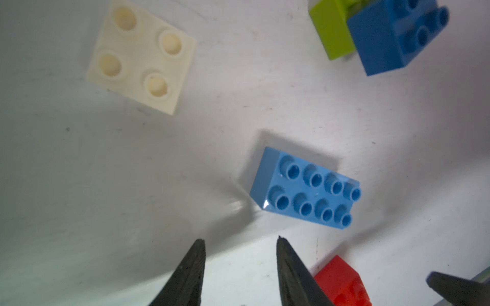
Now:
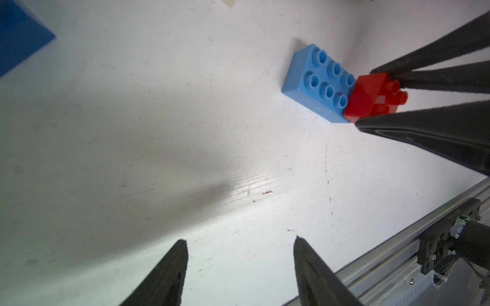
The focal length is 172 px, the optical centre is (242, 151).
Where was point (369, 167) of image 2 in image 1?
[379, 250]
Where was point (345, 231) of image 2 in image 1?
out of view
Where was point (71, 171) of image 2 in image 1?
out of view
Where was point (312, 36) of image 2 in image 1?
[289, 121]
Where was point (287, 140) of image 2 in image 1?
[261, 245]
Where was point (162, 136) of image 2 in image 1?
[92, 275]
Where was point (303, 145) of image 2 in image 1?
hidden
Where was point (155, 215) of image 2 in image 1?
out of view
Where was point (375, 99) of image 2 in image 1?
moved
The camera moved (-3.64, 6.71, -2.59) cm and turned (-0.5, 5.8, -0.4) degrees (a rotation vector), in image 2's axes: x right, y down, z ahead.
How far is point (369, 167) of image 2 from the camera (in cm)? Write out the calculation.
Same point in image 1: (379, 250)
Lens distortion: small, but non-square pixels can throw off triangulation
Depth: about 19.4 cm
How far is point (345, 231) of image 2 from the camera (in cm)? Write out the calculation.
Same point in image 1: out of view, so can't triangulate
Depth: about 19.5 cm
